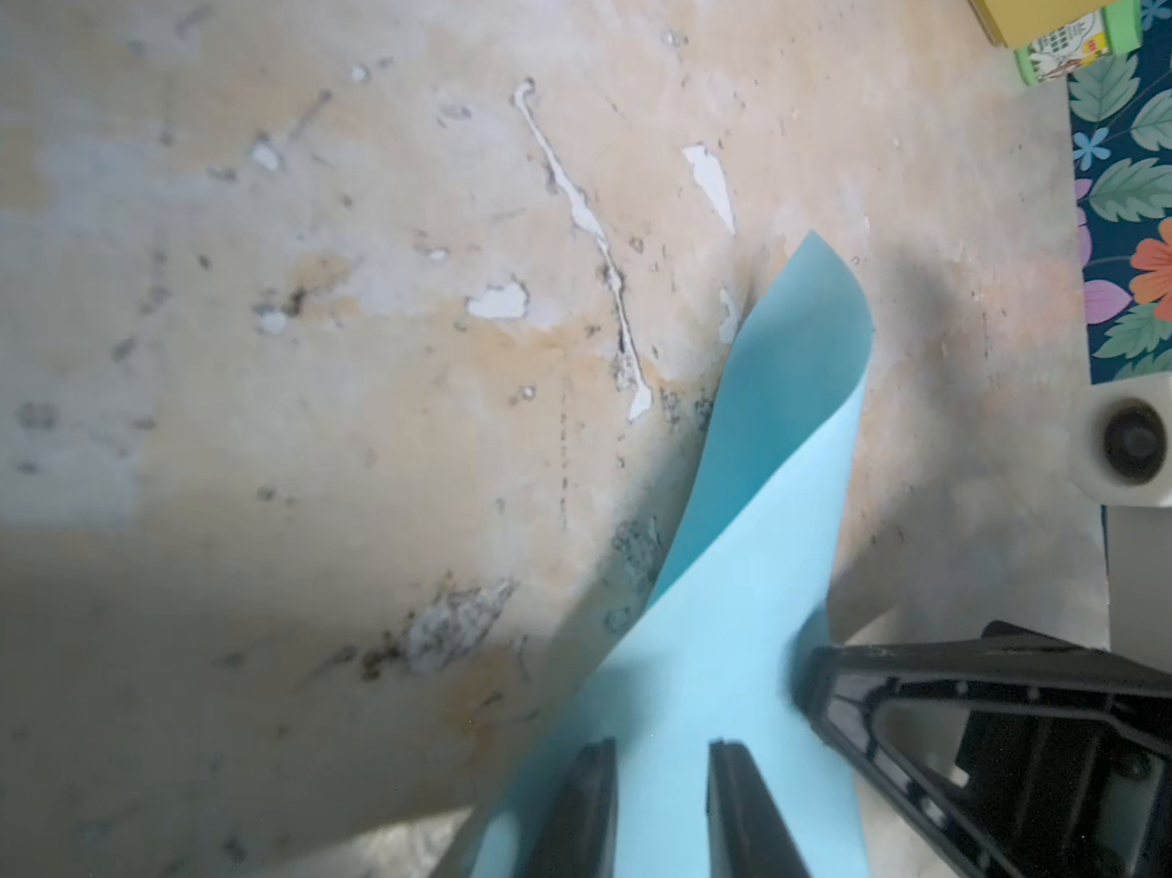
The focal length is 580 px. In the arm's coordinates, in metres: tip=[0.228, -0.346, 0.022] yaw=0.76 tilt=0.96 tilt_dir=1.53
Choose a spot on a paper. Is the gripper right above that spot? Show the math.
Paper: at (759, 479)
Going straight down, the gripper lands at: (637, 757)
Error right in the picture: about 0.024 m
Error up in the picture: about 0.047 m
Picture right, in the arm's axes = (cos(yaw), sin(yaw)) = (cos(0.76), sin(0.76)) = (0.725, 0.689)
Picture up, in the arm's axes = (-sin(yaw), cos(yaw)) = (-0.689, 0.725)
Move = error right * picture right + error up * picture up = 0.024 * (0.725, 0.689) + 0.047 * (-0.689, 0.725) = (-0.015, 0.051) m
Goal = tip + move = (0.228, -0.346) + (-0.015, 0.051) = (0.213, -0.295) m
Distance to move = sqrt((-0.015)^2 + 0.051^2) = 0.053 m
Lined up (within 0.02 m)? 0.053 >= 0.02, so no
